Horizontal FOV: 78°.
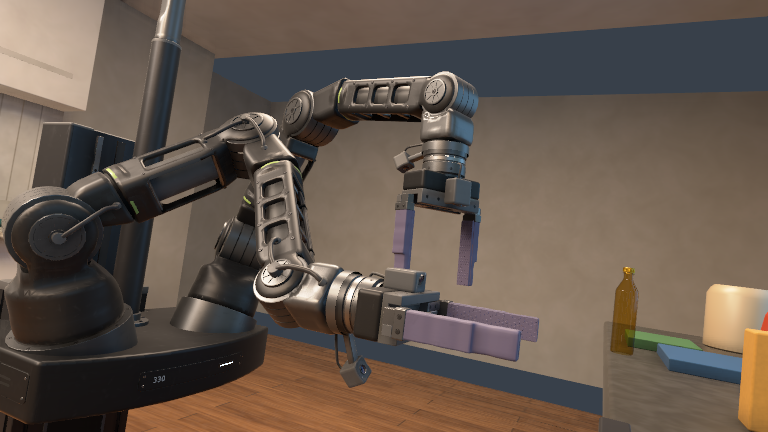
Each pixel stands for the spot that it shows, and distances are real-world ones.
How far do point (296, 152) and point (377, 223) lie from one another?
5.013 m

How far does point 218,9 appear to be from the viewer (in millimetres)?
4115

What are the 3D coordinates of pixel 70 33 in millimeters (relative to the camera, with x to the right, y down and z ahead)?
(-2295, -1336, 3454)

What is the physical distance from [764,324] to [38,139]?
172.88 inches

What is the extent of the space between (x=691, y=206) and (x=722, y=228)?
1.051 ft

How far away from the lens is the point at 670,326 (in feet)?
14.773

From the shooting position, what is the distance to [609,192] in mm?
4857

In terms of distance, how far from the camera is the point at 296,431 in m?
2.711

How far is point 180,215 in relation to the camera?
4.969m

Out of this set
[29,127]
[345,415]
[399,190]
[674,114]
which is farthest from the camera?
[399,190]

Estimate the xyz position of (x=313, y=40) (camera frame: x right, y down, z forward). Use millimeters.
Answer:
(-673, -1677, 4508)

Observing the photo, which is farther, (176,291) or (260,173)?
(176,291)

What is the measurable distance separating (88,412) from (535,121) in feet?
17.178

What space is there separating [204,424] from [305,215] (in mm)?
2459

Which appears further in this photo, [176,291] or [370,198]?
[370,198]

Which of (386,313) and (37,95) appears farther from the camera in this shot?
(37,95)

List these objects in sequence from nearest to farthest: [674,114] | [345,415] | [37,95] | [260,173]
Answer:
[260,173] → [345,415] → [37,95] → [674,114]

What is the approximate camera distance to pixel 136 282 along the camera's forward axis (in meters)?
0.861

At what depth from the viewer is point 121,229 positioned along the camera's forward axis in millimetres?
861

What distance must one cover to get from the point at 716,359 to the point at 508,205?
4.220m

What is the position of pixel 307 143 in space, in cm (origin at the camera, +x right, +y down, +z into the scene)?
(-15.5, -14.7, 95.5)

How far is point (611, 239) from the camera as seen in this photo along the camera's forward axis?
4.800 meters

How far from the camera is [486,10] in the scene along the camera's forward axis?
11.701 feet
